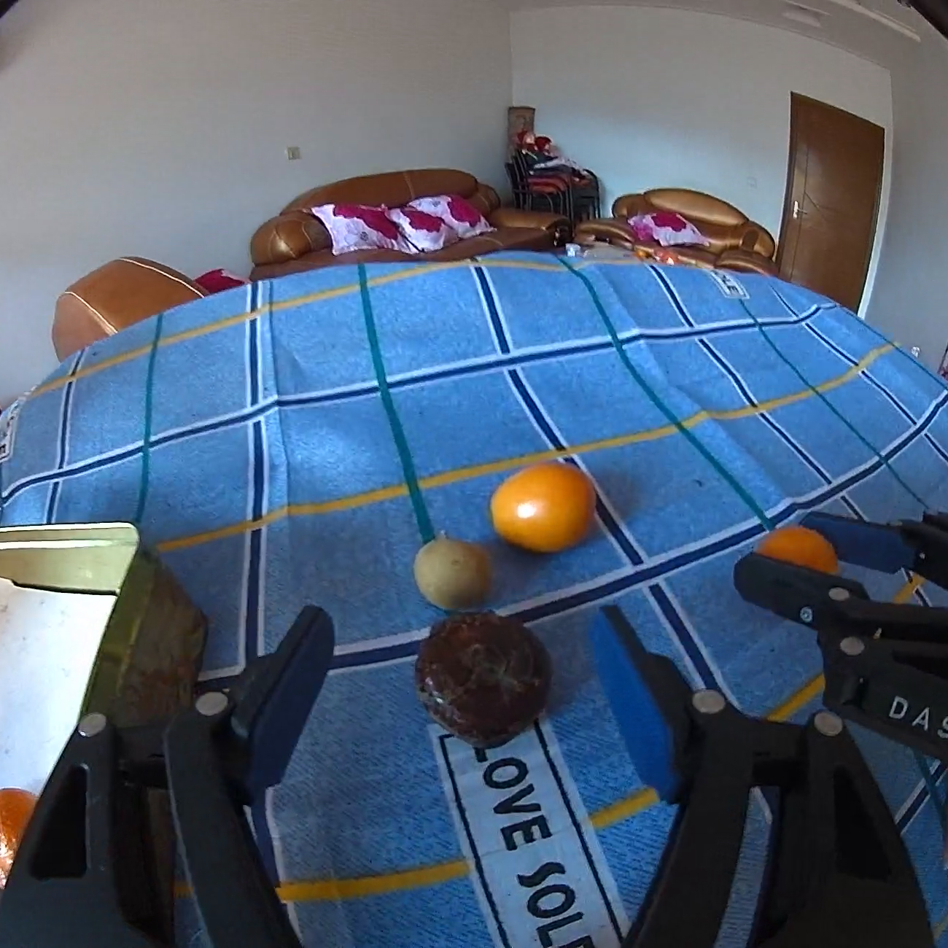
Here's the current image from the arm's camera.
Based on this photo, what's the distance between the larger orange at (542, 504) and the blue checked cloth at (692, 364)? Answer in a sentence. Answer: It comes to 19.6 cm.
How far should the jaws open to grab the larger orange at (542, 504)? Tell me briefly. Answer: Close to 4.1 cm.
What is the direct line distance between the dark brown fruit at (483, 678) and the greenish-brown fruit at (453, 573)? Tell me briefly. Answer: Approximately 4.2 cm.
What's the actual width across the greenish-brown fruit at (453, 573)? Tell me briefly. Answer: Maybe 2.8 cm.
